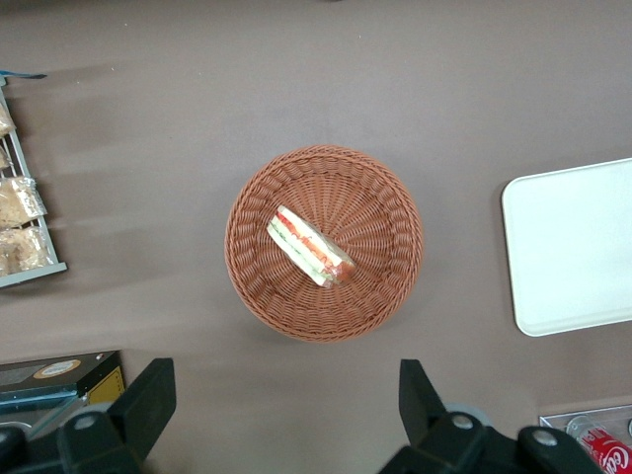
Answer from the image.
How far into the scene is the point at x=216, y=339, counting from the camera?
63.9 centimeters
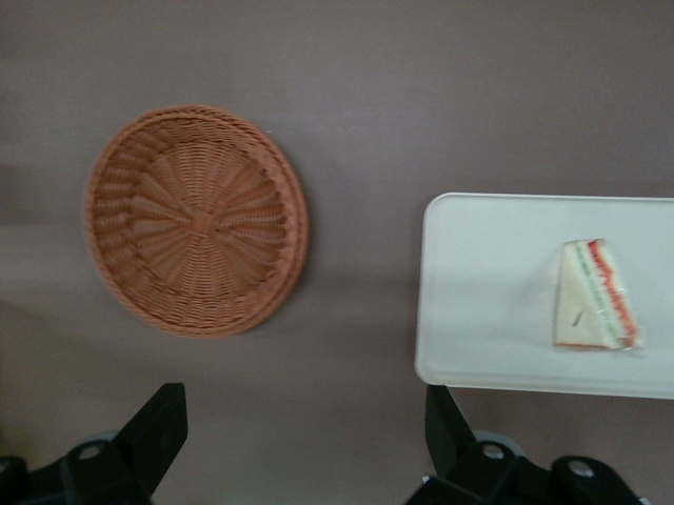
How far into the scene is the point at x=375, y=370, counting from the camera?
57.9 centimeters
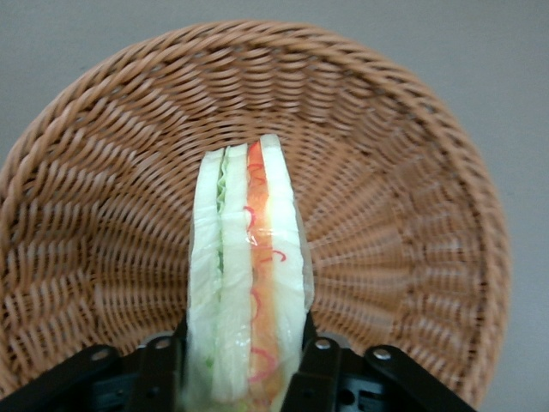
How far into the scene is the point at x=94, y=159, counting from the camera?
19.4 centimeters
